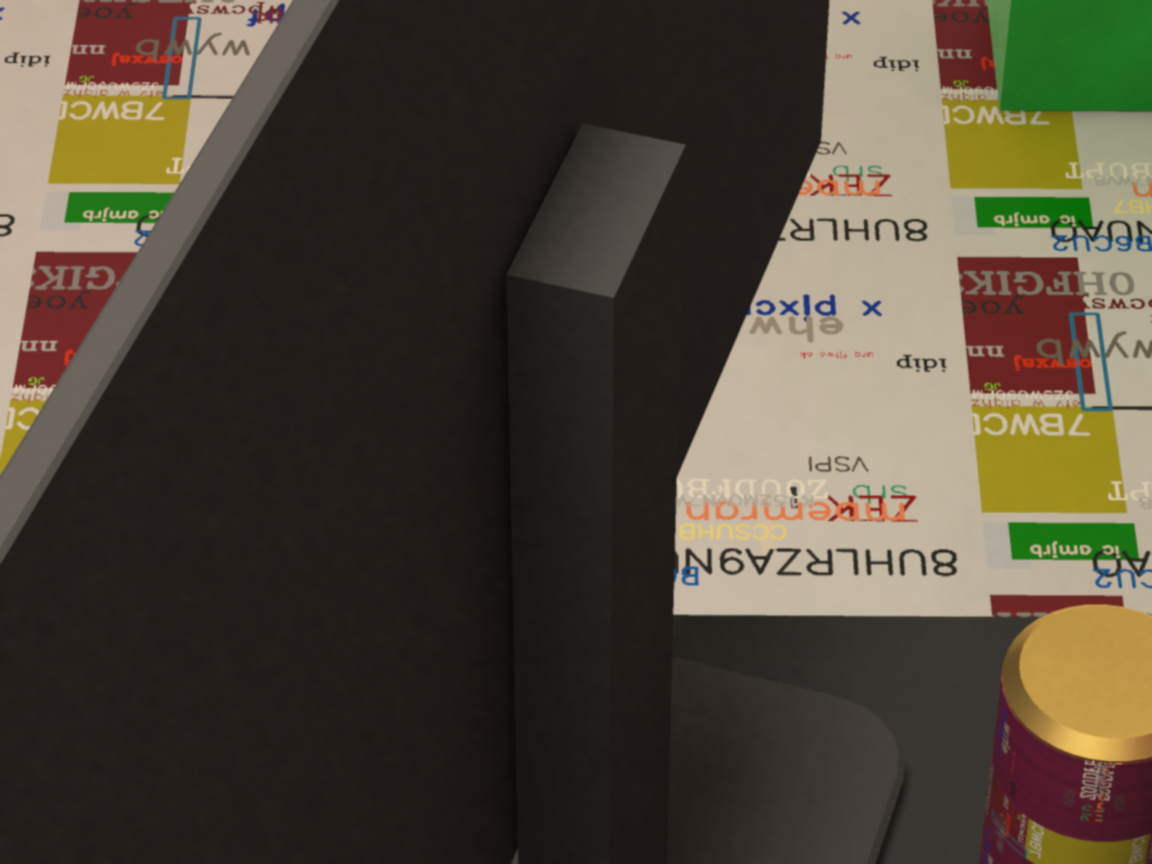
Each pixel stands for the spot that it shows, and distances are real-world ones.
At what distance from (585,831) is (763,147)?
0.777 feet

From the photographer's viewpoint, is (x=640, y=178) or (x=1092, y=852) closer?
(x=640, y=178)

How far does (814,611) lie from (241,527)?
4.816ft

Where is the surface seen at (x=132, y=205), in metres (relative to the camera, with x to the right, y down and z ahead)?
(-0.289, -0.147, 2.379)

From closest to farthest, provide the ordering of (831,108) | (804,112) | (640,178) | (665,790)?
(640,178) → (665,790) → (804,112) → (831,108)

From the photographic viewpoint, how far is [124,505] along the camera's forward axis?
0.607 metres

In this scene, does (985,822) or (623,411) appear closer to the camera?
(623,411)

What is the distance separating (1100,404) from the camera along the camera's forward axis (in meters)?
2.245

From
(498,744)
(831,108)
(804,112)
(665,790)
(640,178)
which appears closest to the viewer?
(640,178)

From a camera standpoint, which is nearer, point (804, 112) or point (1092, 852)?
point (1092, 852)

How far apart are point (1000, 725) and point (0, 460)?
4.466 ft

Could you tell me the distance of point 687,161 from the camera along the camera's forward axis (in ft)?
3.205

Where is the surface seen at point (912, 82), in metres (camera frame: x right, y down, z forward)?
(0.228, -0.237, 2.469)

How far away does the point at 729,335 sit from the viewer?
3.566 ft

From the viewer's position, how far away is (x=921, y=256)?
2343 millimetres

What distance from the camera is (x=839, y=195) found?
2386 mm

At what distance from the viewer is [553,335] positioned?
2.690ft

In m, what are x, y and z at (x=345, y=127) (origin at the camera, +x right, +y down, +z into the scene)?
(-0.043, -0.057, 0.679)

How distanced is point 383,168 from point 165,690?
0.119 m

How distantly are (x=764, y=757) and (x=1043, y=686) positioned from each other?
161 millimetres

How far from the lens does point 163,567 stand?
2.079 feet

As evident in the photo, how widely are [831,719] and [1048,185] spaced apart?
1.361m

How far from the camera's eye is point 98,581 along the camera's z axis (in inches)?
23.75
